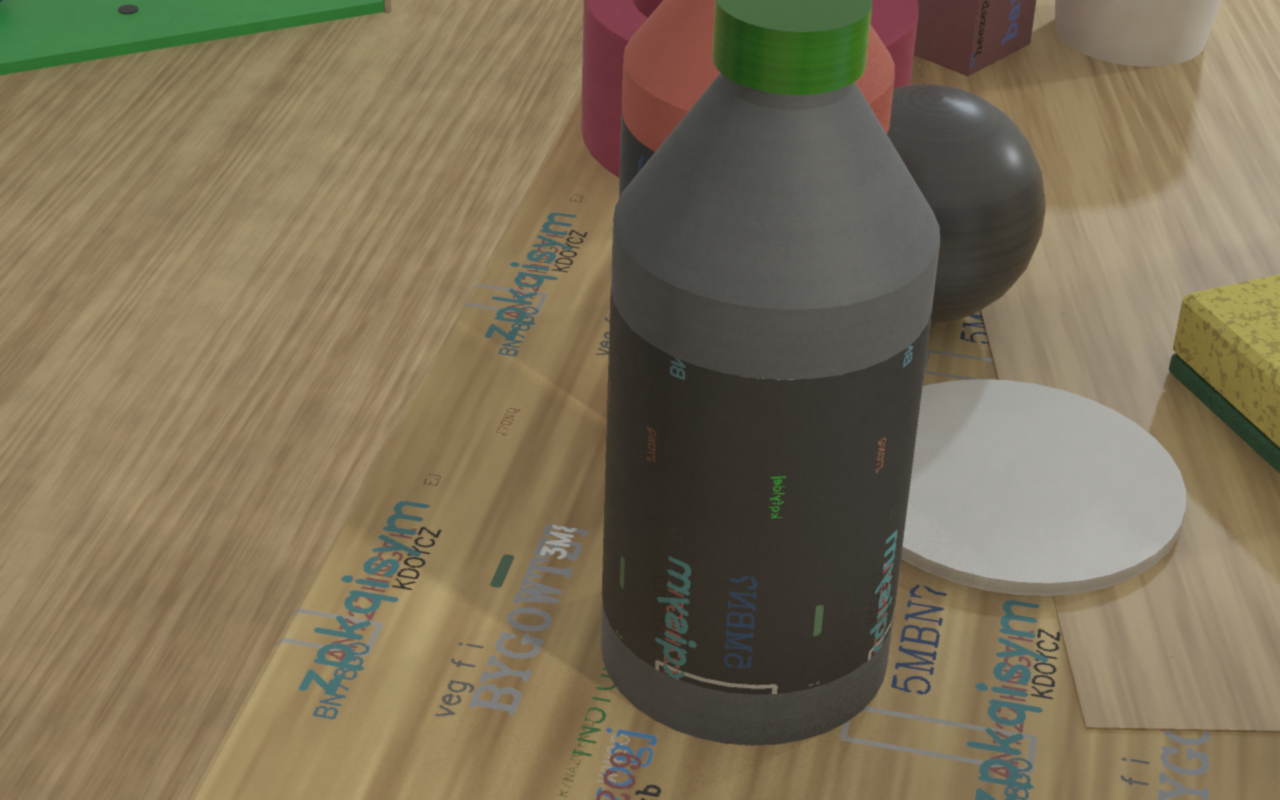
Compare the depth of the bottle @ 764,389 and the surface at 10,605. Which is farther? Answer: The surface at 10,605.
Please compute the straight-line distance between the coaster @ 1036,490 and the bottle @ 764,389. Answer: 15.0 cm.
Judging by depth only, is the surface at 297,275 nearer to the viewer than the coaster @ 1036,490? Answer: No.
Estimate the camera's range to the surface at 616,613. Answer: 49.7 cm.
Depth to the surface at 799,654, please. Answer: 48.0 cm.
How much distance separates the camera from the surface at 1070,505? Answer: 56.2 cm.
Let me check the distance from the surface at 64,663 to the surface at 1070,505. Answer: 121.2 cm.
What distance separates the surface at 616,613 from the surface at 10,605? Answer: 128.9 cm.
